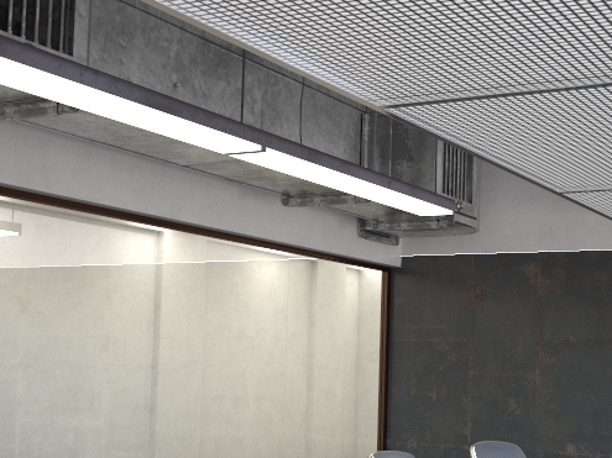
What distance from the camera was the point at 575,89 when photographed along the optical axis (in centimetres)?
297

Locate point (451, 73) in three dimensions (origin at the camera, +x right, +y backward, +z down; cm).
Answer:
(39, -295, -42)

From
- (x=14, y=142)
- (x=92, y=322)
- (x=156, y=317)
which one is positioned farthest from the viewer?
(x=156, y=317)

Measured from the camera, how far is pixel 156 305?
23.1 ft

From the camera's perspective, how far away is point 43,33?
442 cm

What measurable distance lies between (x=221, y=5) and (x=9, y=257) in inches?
152

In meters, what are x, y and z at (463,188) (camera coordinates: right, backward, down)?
(1.12, -7.79, -0.29)

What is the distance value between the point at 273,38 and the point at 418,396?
7.04 meters

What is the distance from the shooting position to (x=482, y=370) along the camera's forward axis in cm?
913

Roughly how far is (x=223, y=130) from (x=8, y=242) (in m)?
2.00

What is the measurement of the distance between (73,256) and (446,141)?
3.32 metres

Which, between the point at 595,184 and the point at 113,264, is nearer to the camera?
the point at 595,184

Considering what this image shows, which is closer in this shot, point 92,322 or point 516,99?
point 516,99

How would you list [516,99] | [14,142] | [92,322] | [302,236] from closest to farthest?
[516,99] → [14,142] → [92,322] → [302,236]

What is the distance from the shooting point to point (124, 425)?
22.1 feet

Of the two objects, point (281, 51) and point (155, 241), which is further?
point (155, 241)

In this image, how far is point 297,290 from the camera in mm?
8455

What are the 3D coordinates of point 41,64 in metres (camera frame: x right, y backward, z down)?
(-0.87, -3.73, -0.54)

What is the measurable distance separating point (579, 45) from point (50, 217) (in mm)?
4238

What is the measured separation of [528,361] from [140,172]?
383cm

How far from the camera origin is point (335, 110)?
22.8 ft

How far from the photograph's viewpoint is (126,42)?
5.30 metres

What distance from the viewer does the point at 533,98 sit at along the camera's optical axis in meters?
3.17
